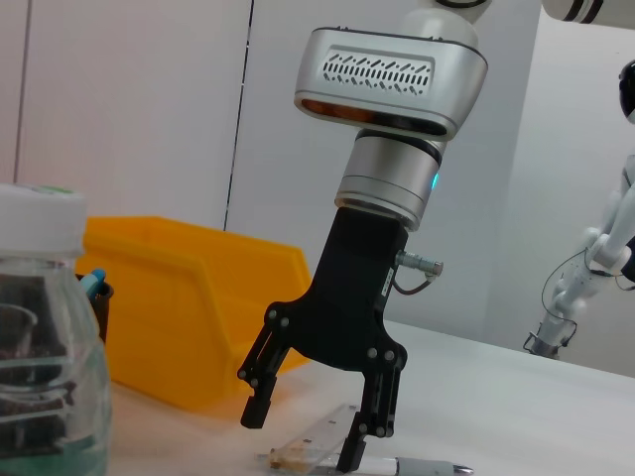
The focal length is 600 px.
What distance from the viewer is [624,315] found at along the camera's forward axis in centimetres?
227.9

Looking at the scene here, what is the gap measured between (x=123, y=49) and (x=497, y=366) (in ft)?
1.759

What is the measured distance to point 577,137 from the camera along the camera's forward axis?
2501 mm

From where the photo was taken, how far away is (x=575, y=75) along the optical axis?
2.470 metres

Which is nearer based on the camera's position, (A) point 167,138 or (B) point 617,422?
(B) point 617,422

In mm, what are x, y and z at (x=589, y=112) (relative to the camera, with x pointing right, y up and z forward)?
(1129, 519, 2473)

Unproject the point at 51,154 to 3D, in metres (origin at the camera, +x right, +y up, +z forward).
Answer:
(-0.246, 0.082, 0.579)

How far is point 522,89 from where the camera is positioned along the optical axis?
78.9 centimetres

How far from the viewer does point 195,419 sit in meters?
0.443

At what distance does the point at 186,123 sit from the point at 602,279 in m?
1.392

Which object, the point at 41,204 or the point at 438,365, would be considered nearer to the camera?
the point at 41,204

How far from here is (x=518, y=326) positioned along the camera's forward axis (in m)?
2.613

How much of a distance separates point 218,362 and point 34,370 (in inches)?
10.15

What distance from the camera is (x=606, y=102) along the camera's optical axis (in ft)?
8.030

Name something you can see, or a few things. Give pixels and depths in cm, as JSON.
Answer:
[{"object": "ruler", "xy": [299, 449], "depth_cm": 39.9}]

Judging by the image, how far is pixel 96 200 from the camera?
2.127 feet

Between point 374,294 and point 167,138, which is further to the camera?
point 167,138

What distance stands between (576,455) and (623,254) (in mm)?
1435
